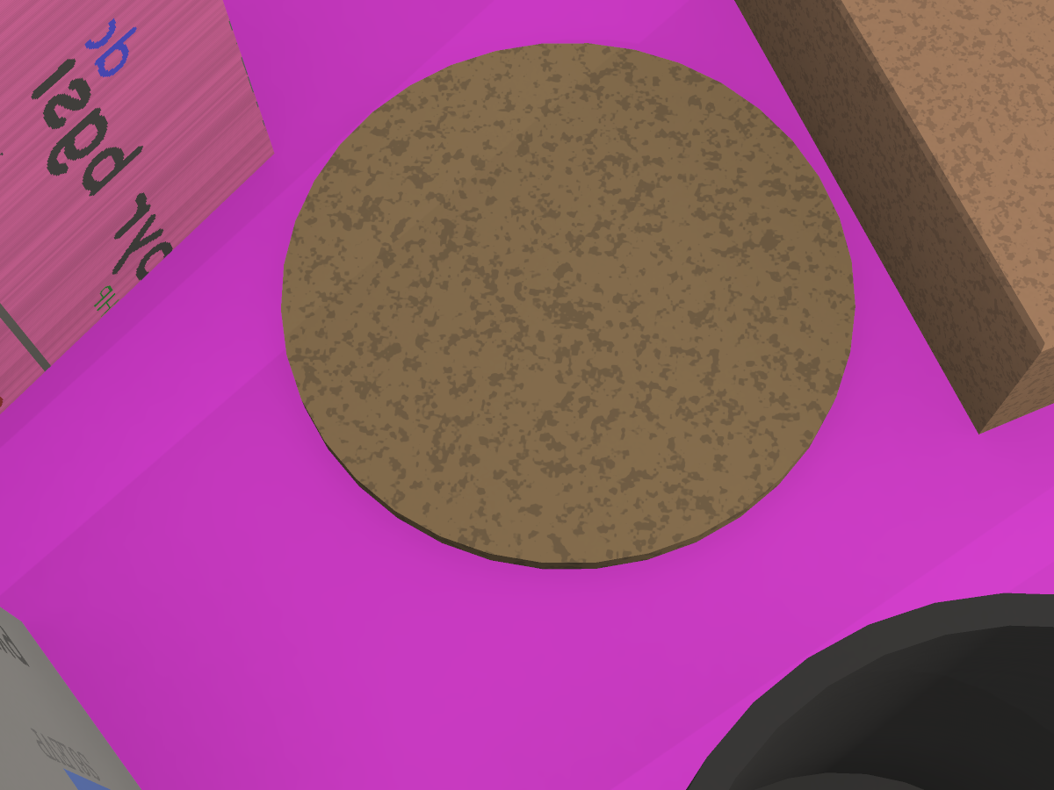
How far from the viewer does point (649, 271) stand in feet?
0.855

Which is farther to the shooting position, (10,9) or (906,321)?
(906,321)

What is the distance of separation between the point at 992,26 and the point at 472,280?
0.093 m

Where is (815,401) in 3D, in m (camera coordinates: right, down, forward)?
(0.048, 0.001, 0.252)

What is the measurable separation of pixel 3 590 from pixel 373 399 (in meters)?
0.067

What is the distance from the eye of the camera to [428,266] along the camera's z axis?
0.262 metres

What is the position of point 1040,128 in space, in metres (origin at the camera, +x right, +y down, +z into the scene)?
(0.078, -0.041, 0.232)

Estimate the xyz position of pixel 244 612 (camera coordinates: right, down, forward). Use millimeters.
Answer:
(-45, 35, 245)

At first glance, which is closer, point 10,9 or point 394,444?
point 10,9

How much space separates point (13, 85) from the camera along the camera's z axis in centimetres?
20.6

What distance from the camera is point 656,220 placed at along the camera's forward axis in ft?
0.867

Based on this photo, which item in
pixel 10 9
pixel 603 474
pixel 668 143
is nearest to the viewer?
pixel 10 9

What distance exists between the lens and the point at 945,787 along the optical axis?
0.222 meters

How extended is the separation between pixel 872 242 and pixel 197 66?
117 mm

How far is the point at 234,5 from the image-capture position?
287 mm

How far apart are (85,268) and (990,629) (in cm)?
16.5

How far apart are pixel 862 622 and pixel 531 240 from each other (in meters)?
0.084

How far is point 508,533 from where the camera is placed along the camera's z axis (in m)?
0.244

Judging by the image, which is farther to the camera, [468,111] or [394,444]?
[468,111]

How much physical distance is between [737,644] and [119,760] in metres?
0.097

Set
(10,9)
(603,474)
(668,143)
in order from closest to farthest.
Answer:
1. (10,9)
2. (603,474)
3. (668,143)

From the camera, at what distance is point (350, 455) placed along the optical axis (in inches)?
9.83

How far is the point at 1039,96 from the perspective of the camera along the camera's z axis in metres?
0.234
